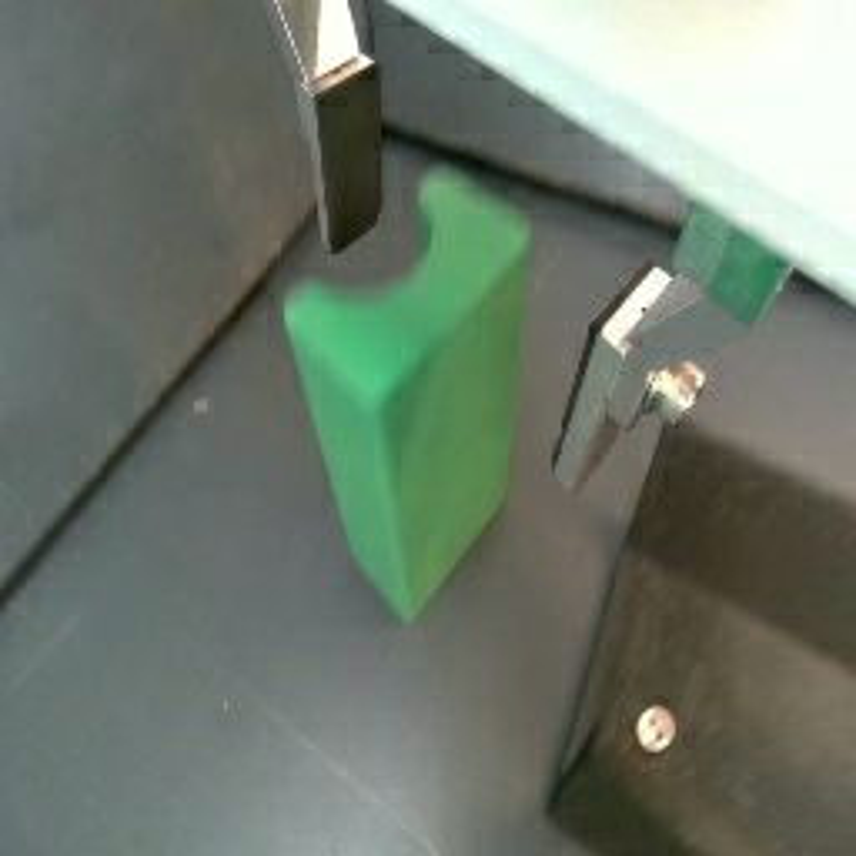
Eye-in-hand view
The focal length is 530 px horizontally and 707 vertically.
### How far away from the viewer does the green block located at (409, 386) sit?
123 mm.

